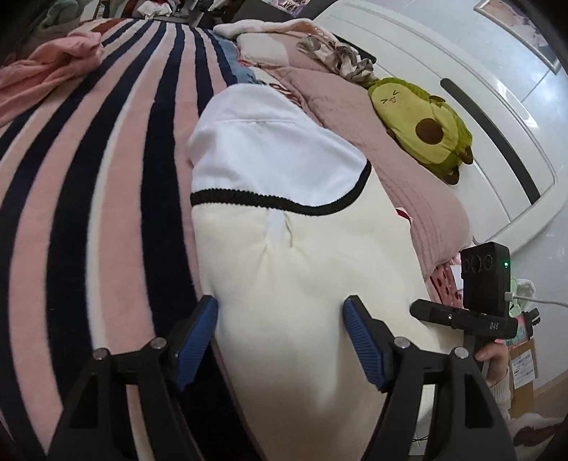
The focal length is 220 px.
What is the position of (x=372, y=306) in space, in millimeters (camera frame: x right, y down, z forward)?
(64, 54, 144)

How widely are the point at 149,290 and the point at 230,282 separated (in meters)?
0.053

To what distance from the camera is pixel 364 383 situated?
0.109 meters

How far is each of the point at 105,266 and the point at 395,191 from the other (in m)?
0.380

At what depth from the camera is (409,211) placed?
308 millimetres

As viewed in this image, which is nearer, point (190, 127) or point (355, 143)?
point (190, 127)

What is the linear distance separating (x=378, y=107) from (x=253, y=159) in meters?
0.587

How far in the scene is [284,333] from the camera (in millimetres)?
111

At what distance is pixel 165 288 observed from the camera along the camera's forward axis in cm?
12.2

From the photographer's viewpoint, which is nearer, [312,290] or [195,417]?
[195,417]

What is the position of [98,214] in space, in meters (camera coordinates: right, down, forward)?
(-0.129, -0.013, 0.113)

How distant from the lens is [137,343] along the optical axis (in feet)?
0.291

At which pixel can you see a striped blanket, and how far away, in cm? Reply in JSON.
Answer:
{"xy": [102, 177], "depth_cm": 13.1}

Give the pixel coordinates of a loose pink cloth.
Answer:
[47, 69]

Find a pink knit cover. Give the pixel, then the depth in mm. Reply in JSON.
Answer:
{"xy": [409, 170], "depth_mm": 395}

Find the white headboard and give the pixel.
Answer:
(463, 105)

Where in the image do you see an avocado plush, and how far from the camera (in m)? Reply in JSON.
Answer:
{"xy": [420, 123], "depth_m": 0.483}

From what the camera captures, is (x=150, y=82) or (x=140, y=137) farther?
(x=150, y=82)

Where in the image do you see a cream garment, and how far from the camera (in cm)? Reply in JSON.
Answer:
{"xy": [300, 285], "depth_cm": 13.0}

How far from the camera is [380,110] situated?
1.791 ft

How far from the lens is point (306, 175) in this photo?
0.589ft

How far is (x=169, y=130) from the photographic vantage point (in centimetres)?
20.7

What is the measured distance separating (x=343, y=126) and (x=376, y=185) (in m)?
0.265
